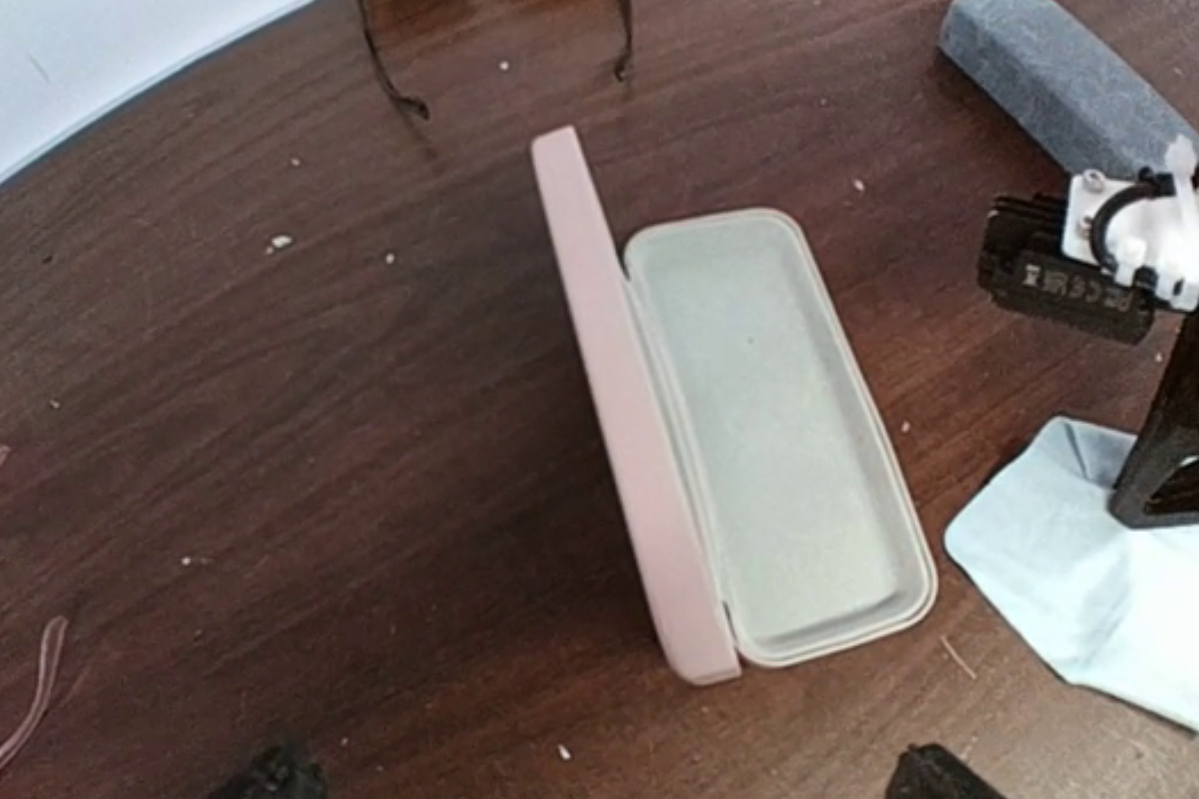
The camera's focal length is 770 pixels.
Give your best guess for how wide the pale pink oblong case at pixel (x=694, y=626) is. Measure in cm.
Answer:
Approximately 1.5 cm.
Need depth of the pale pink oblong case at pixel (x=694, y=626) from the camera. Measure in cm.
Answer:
Approximately 16.0 cm.
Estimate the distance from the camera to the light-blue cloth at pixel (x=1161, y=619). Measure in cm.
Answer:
Approximately 22.2 cm.
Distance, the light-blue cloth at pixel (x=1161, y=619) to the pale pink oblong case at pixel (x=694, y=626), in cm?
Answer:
Approximately 19.7 cm.
